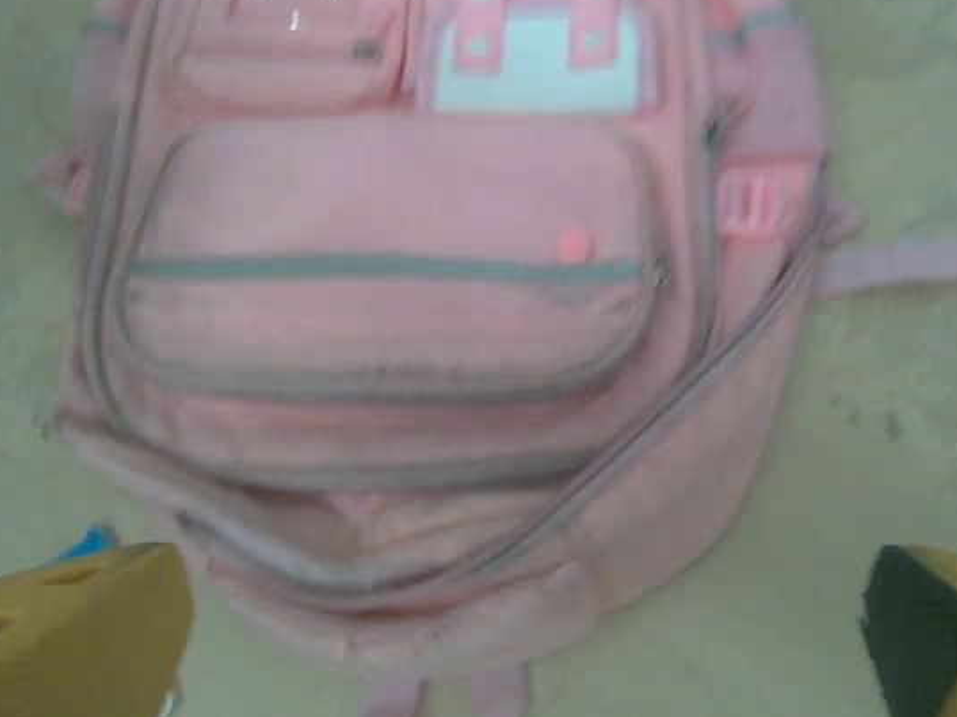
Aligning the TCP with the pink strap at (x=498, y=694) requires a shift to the left.
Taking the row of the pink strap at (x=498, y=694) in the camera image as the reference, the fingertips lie above it.
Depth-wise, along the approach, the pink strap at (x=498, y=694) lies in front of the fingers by 0.11 m.
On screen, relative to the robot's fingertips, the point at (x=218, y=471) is higher.
